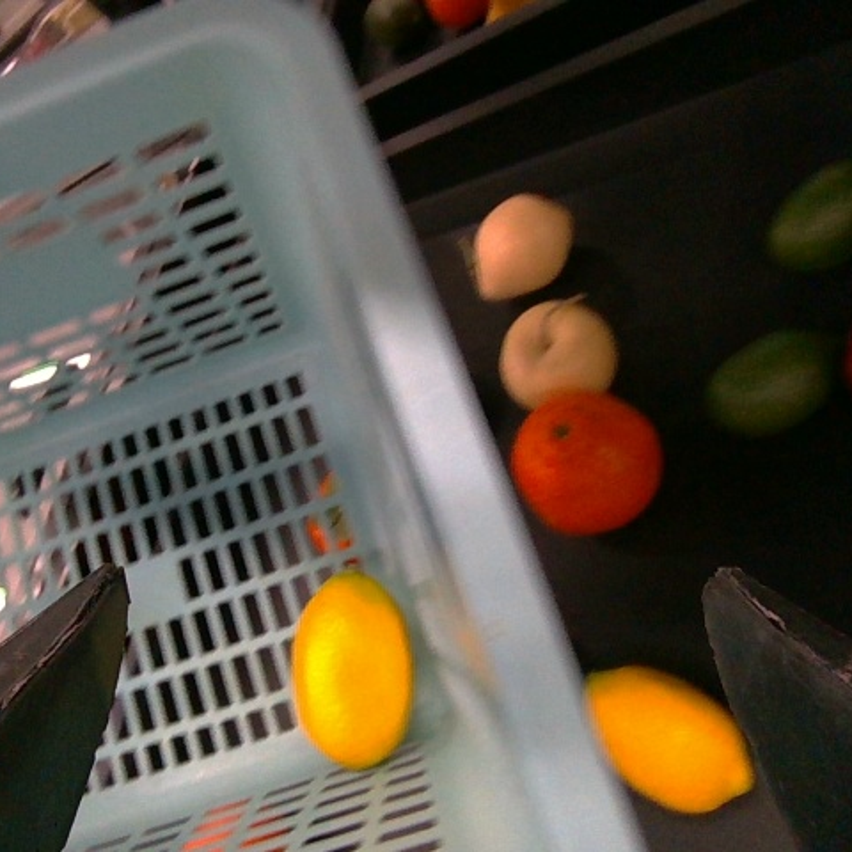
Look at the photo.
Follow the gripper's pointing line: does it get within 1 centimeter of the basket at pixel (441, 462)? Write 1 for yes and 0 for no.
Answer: 0
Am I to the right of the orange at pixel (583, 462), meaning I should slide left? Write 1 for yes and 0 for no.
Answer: 0
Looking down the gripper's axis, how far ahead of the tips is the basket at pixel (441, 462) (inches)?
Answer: 2.6 inches from the fingertips.
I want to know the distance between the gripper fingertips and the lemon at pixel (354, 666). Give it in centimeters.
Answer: Distance is 22.8 centimeters.
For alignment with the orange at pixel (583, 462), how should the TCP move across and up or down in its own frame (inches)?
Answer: Shift 5.5 inches to the right and 6.9 inches down.
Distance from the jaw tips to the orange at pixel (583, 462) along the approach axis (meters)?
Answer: I'd say 0.313 meters.
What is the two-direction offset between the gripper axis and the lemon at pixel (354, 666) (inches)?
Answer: The in-plane displacement from the gripper axis to the lemon at pixel (354, 666) amounts to 0.3 inches to the left and 7.0 inches down.
